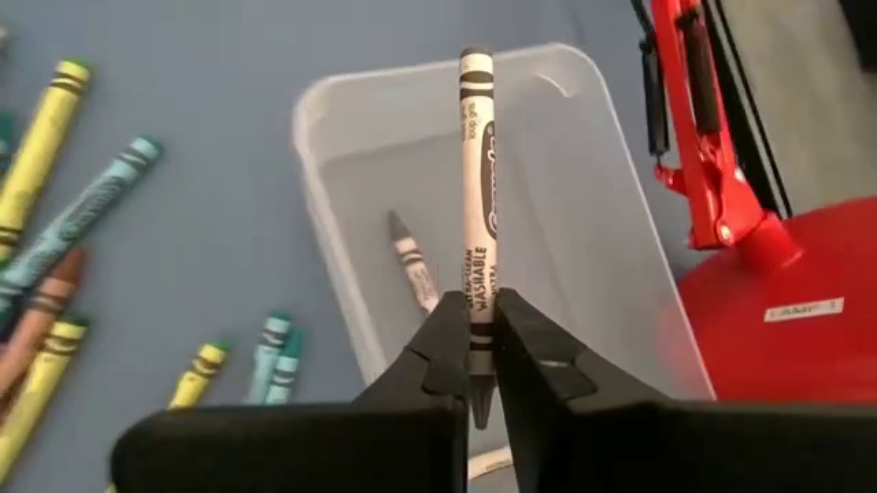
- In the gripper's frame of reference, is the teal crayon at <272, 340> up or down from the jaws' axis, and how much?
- down 4.4 cm
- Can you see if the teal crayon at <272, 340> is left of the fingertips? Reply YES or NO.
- YES
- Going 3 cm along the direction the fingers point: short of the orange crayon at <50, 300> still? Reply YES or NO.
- YES
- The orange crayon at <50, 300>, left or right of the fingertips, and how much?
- left 14.8 cm
